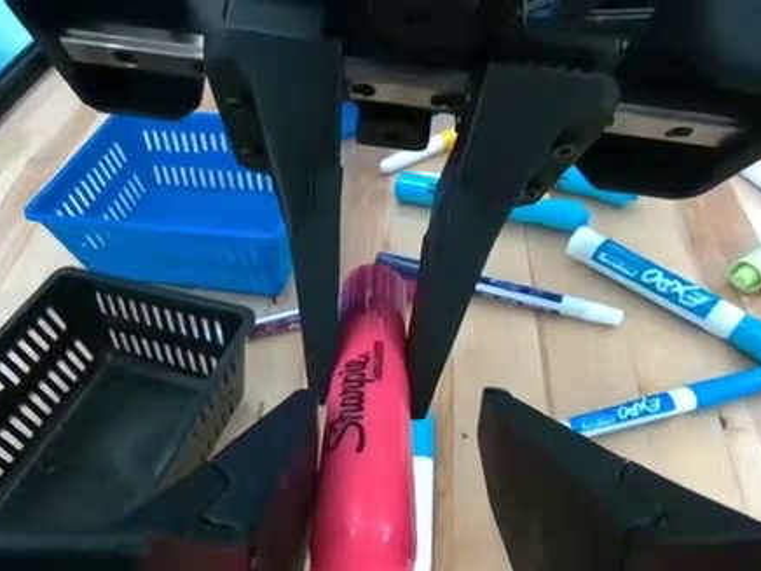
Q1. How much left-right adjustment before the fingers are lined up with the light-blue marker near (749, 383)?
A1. Right: 169 millimeters

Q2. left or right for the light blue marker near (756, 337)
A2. Right

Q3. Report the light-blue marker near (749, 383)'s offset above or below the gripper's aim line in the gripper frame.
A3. Down: 58 millimeters

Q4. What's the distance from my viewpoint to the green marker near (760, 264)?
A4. 293 millimeters

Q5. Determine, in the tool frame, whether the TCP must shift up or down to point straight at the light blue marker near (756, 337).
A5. Down

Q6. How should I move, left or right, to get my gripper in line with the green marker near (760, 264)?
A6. Right

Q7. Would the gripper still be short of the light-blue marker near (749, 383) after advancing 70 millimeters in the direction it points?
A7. Yes

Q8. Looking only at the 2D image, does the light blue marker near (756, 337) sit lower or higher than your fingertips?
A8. Higher

